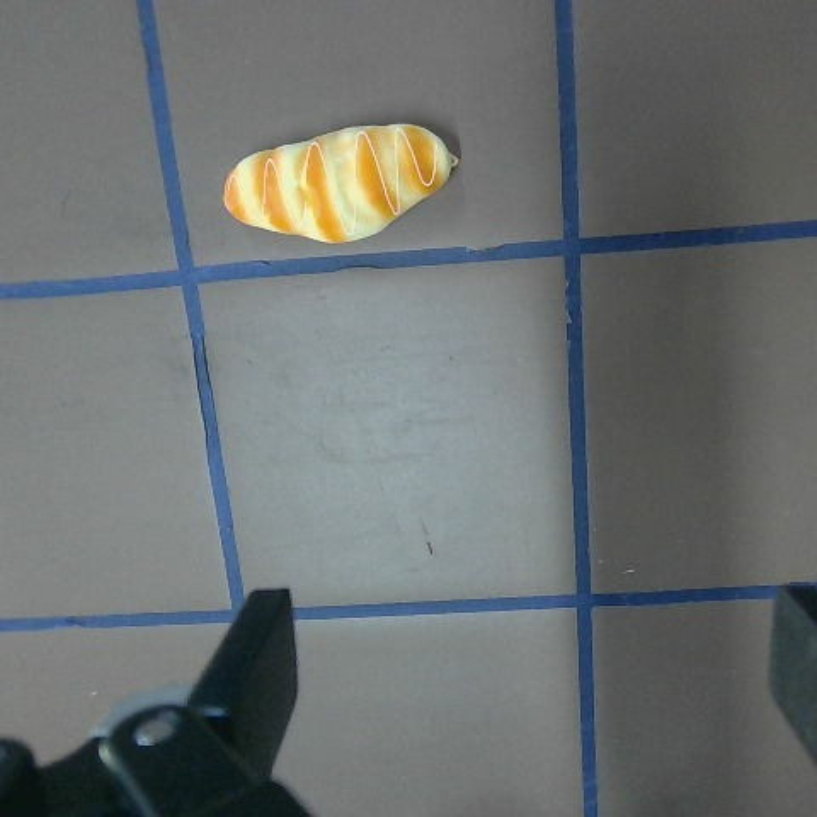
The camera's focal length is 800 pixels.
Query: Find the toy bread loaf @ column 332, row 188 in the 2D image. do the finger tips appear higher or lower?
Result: lower
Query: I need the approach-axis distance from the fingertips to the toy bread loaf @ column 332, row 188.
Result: 30.8 cm
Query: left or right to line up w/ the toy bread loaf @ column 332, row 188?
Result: left
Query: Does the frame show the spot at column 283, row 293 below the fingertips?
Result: no
